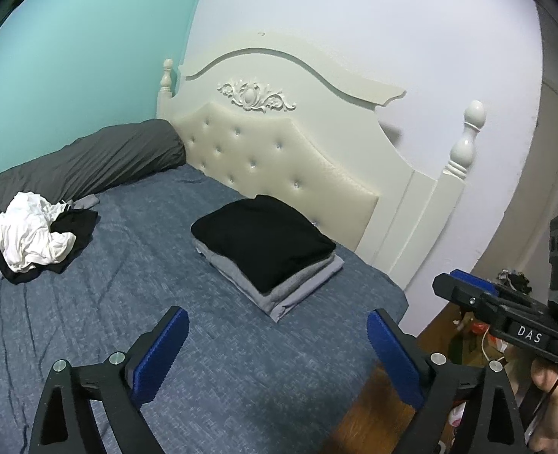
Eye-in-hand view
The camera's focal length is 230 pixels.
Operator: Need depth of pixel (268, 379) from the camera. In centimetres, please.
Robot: 35.8
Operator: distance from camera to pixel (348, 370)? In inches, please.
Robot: 15.2
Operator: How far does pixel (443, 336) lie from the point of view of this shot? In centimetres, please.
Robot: 109.3
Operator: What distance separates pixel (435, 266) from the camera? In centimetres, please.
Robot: 61.7
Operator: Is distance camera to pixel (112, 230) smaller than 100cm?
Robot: yes
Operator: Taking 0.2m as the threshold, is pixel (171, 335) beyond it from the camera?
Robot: no
